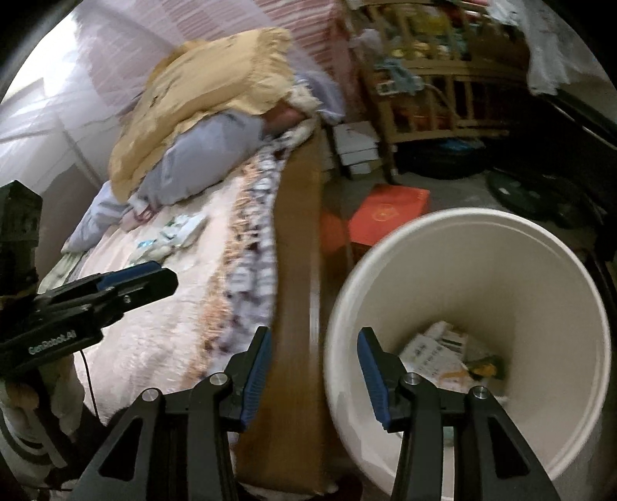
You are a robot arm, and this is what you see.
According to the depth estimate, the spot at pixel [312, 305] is 205 millimeters from the camera.
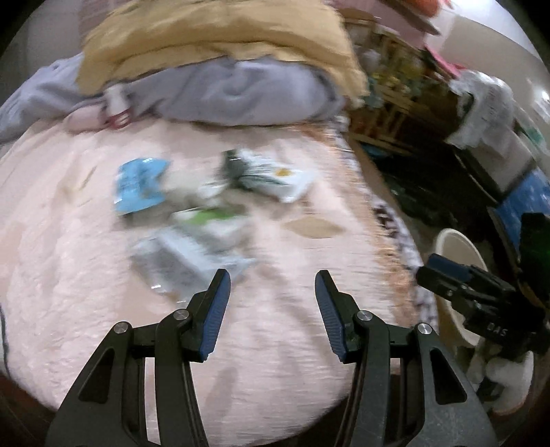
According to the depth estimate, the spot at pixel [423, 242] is 972 millimeters from the camera.
